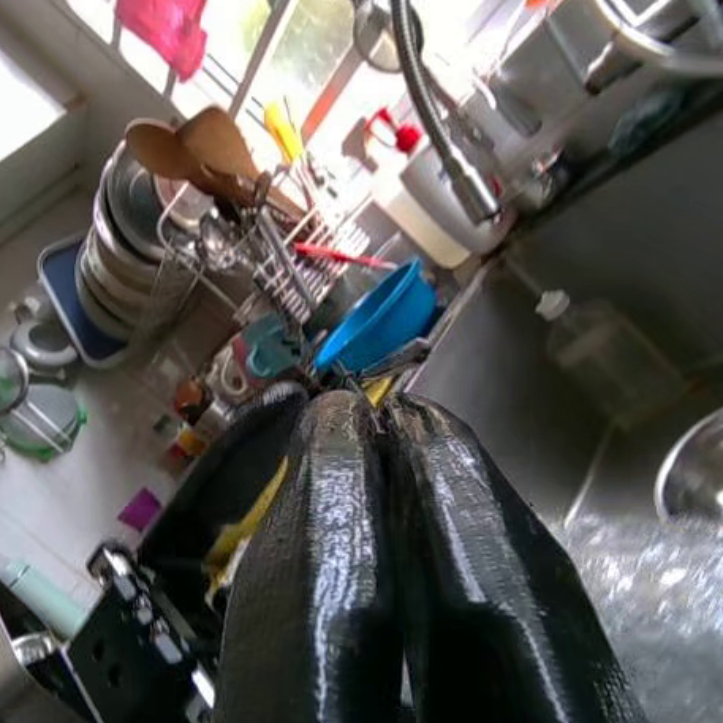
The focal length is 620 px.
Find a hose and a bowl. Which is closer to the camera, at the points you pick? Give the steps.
Hose: pixel (635, 43), depth ≈ 45.2 cm
Bowl: pixel (393, 315), depth ≈ 63.0 cm
Depths: 45.2 < 63.0
Answer: hose
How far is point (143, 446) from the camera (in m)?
1.15
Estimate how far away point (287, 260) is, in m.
0.78
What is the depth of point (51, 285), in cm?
107.5
